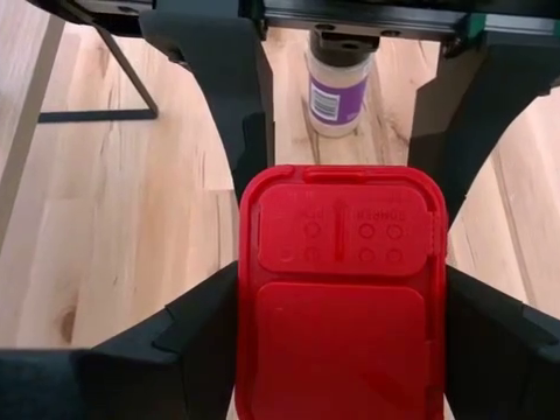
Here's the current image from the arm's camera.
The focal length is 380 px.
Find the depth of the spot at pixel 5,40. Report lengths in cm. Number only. 21.5
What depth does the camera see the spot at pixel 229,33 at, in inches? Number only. 3.6
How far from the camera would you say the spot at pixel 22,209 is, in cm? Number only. 34.2
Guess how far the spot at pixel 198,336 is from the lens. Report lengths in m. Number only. 0.066
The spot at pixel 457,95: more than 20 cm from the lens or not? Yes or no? No.
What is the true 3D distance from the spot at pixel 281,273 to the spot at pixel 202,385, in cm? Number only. 2.8
